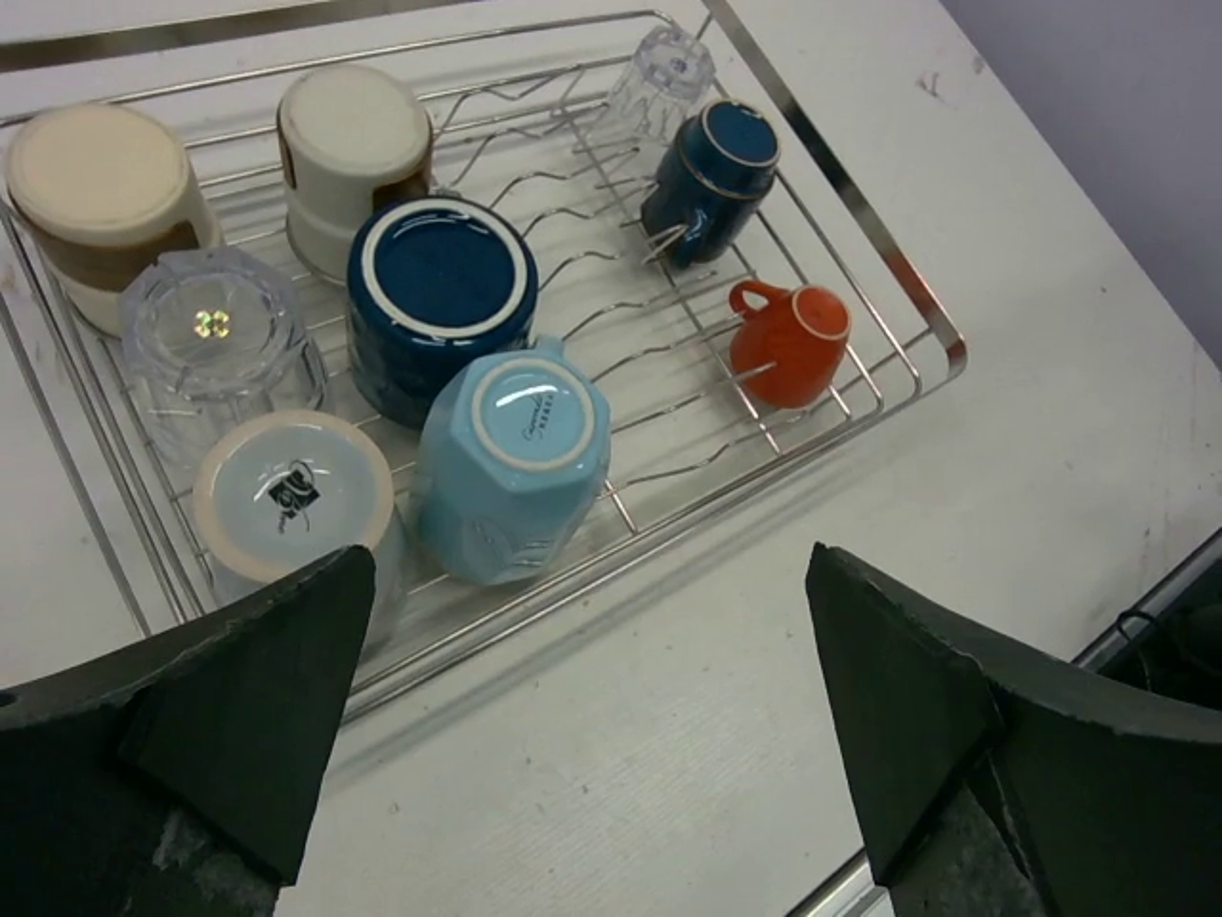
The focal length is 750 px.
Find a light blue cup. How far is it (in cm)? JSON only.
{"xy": [516, 440], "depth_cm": 27.5}
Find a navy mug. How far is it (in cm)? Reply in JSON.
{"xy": [718, 163], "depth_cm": 40.9}
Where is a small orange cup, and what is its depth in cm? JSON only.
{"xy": [795, 335], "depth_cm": 41.6}
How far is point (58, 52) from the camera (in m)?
0.31
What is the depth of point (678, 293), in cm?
48.7
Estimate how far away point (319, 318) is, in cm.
41.3
